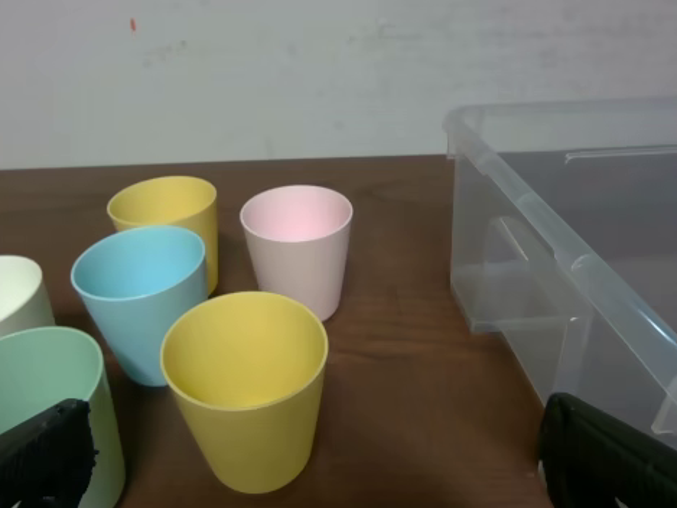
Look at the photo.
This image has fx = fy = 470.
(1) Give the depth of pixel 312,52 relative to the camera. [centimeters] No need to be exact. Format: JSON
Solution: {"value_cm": 52}
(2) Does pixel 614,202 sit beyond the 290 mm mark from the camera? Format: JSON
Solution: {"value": true}
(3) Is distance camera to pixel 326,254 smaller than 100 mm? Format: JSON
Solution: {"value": false}
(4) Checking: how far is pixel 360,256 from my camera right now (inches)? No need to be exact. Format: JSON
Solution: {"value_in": 16}
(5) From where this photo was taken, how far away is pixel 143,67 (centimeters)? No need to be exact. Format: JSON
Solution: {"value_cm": 52}
